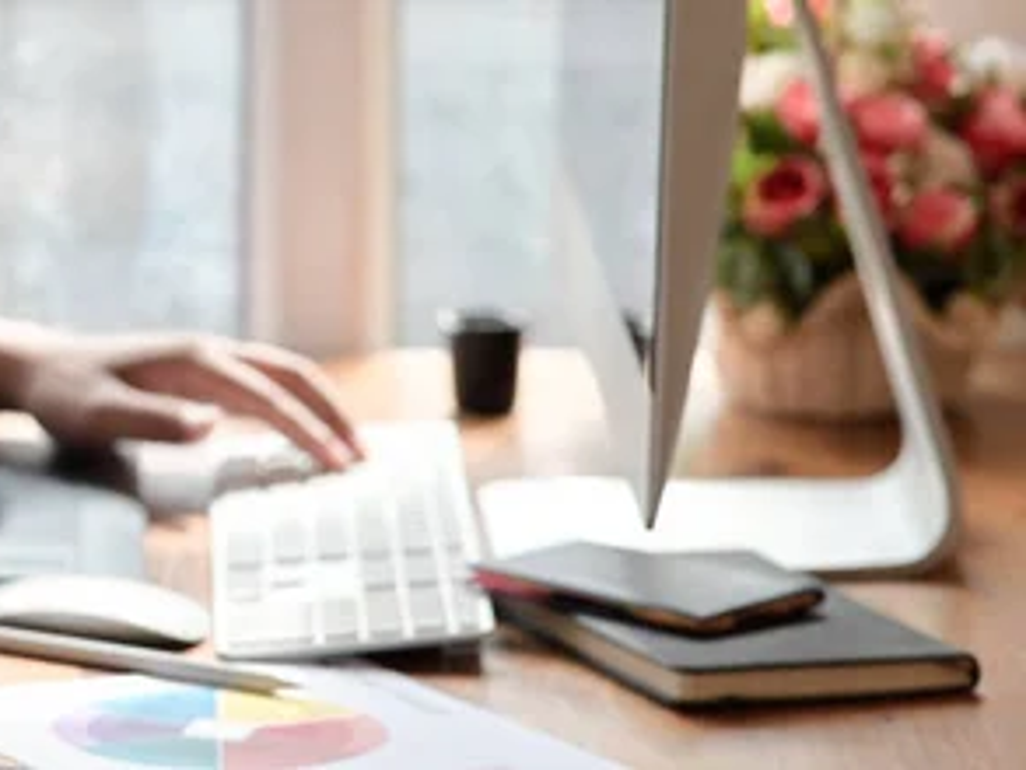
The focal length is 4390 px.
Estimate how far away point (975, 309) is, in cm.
213.1
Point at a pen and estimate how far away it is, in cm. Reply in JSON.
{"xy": [120, 659], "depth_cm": 166.8}
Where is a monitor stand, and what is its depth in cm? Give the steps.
Location: (754, 516)
Edge pixels: (484, 516), (957, 512)
Size in pixels = sqrt((957 - 484)^2 + (516 - 512)^2) = 473 px
Real size ≈ 20.3 cm
Depth = focal length * real size / size in pixels = 4390 * 20.3 / 473 = 188.4 cm
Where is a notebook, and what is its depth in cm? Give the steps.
Location: (758, 652)
Edge pixels: (495, 610), (978, 666)
Size in pixels = sqrt((978 - 495)^2 + (666 - 610)^2) = 486 px
Real size ≈ 18.1 cm
Depth = focal length * real size / size in pixels = 4390 * 18.1 / 486 = 163.5 cm
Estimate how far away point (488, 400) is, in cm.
218.4
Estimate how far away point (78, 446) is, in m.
2.054
